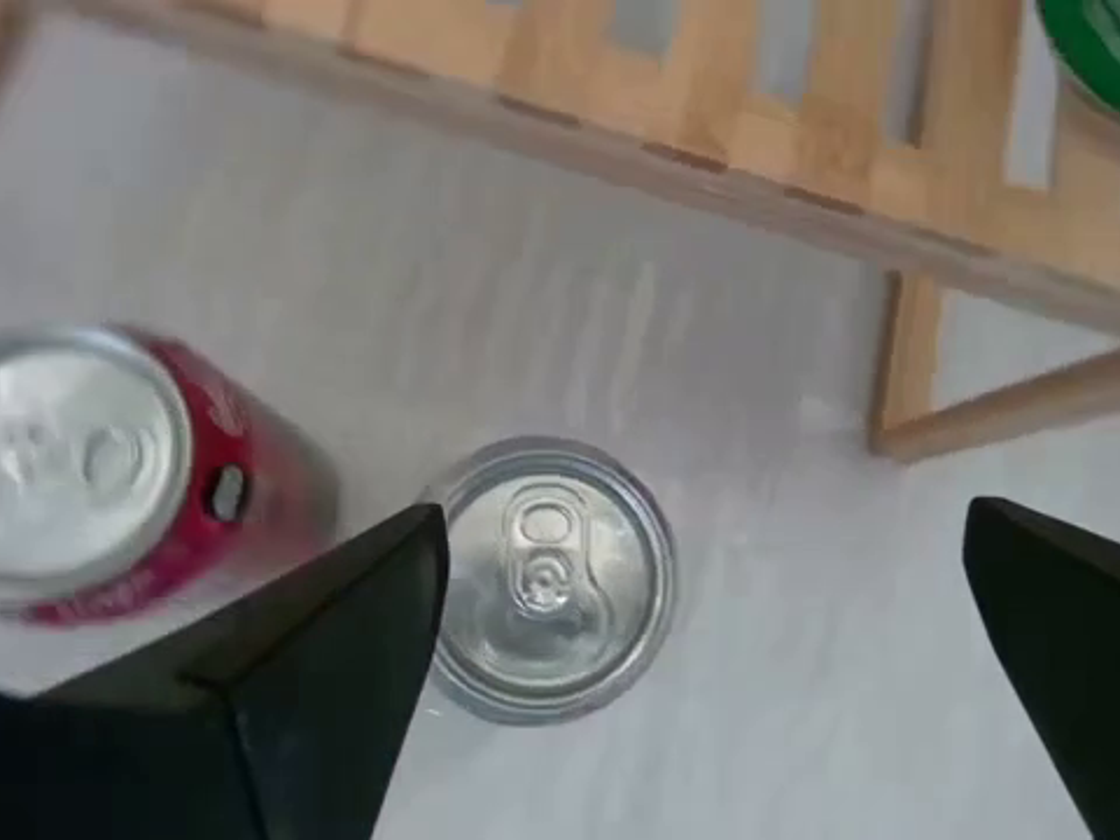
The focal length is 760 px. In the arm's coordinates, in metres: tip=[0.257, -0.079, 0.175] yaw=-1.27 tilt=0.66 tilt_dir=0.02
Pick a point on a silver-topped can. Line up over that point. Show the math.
Silver-topped can: pixel (549, 575)
Going straight down, the gripper lands at: (623, 570)
Gap right in the image ≈ -0.016 m
Gap up in the image ≈ -0.001 m
Image right, in the arm's axes = (cos(yaw), sin(yaw)) = (cos(-1.27), sin(-1.27)) = (0.296, -0.955)
Image up, in the arm's axes = (-sin(yaw), cos(yaw)) = (0.955, 0.296)
Move = gap right · image right + gap up · image up = -0.016 · (0.296, -0.955) + (-0.001) · (0.955, 0.296) = (-0.006, 0.015) m
Goal = tip + move = (0.257, -0.079) + (-0.006, 0.015) = (0.251, -0.064) m
Length of the move = √((-0.006)² + 0.015²) = 0.016 m
Lined up before moving (within 0.02 m)? 0.016 < 0.02, so yes
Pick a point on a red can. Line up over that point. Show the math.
Red can: pixel (87, 474)
Going straight down, the gripper lands at: (623, 570)
Gap right in the image ≈ -0.104 m
Gap up in the image ≈ 0.016 m
Image right, in the arm's axes = (cos(yaw), sin(yaw)) = (cos(-1.27), sin(-1.27)) = (0.296, -0.955)
Image up, in the arm's axes = (-sin(yaw), cos(yaw)) = (0.955, 0.296)
Move = gap right · image right + gap up · image up = -0.104 · (0.296, -0.955) + 0.016 · (0.955, 0.296) = (-0.016, 0.104) m
Goal = tip + move = (0.257, -0.079) + (-0.016, 0.104) = (0.241, 0.025) m
Length of the move = √((-0.016)² + 0.104²) = 0.105 m
Lined up before moving (within 0.02 m)? 0.105 ≥ 0.02, so no
